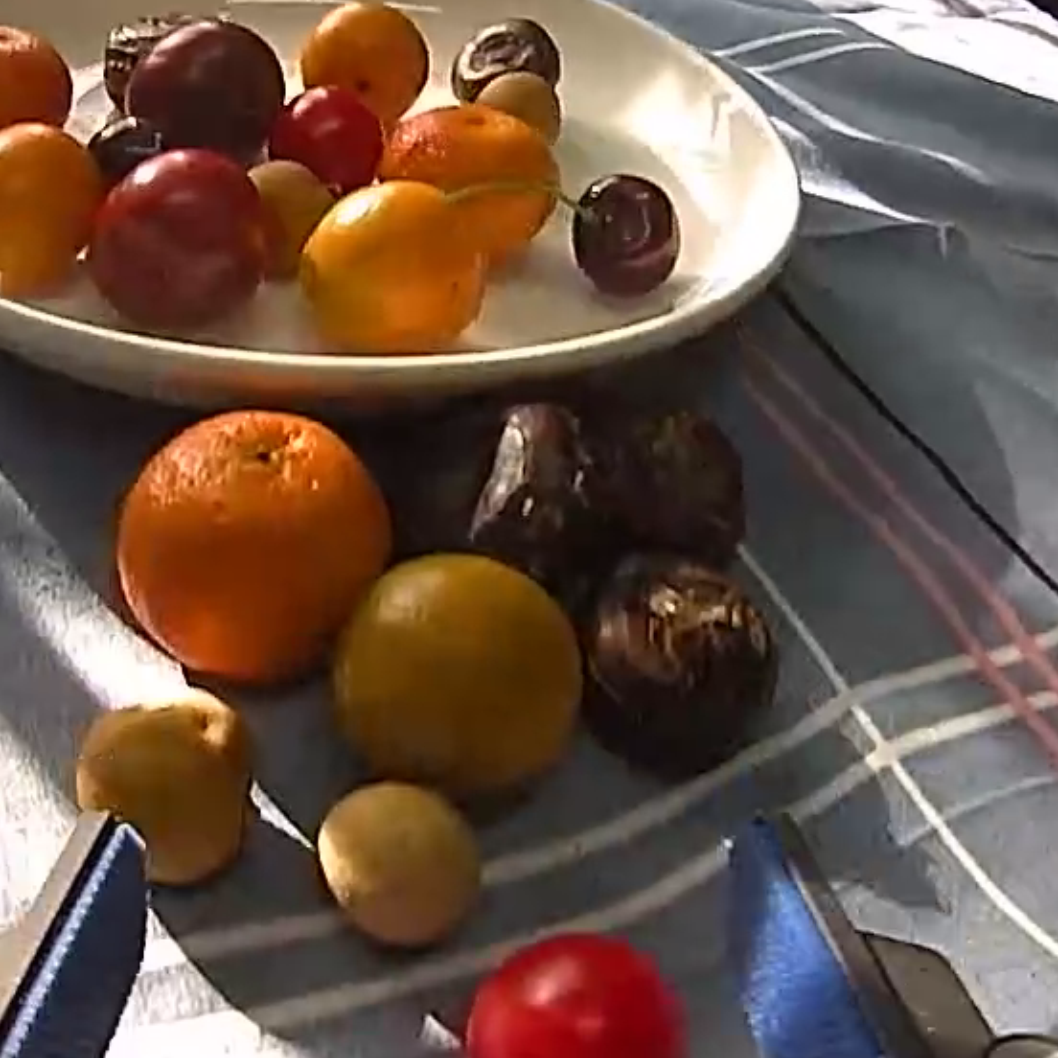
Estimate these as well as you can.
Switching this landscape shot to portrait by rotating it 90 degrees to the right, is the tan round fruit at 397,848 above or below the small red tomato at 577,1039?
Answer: above
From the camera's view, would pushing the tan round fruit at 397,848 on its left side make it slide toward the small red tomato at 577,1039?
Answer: yes
